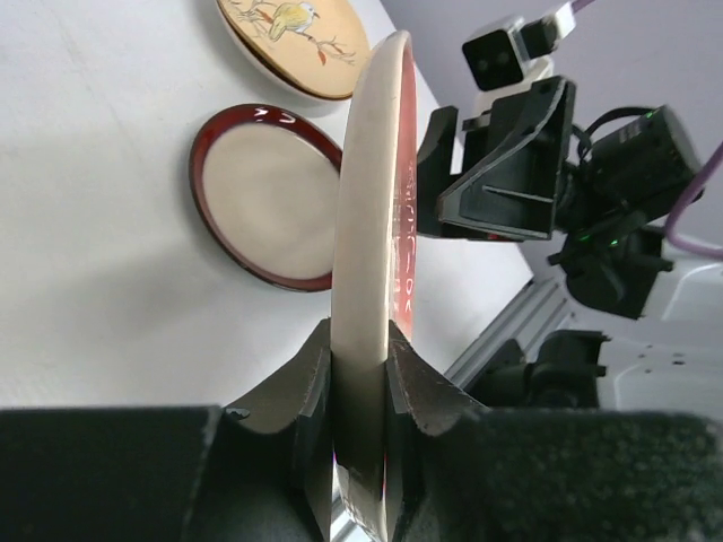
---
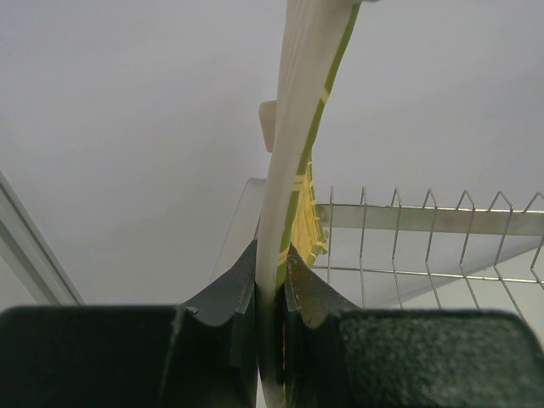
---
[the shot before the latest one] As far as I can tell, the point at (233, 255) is 0.377 metres from the camera.
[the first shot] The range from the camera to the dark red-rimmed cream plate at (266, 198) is 0.431 metres.
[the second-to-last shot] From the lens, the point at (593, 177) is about 0.325 metres away.
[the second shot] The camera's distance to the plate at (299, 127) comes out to 0.081 metres.
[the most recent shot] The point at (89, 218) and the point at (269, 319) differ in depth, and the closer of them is the point at (269, 319).
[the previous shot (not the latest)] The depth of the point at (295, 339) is 0.414 metres.
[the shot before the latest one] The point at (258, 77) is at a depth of 0.488 metres.
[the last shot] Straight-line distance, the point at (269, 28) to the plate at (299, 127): 0.295 metres.
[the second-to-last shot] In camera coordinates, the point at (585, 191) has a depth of 0.331 metres.
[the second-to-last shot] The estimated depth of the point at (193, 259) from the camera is 0.376 metres.
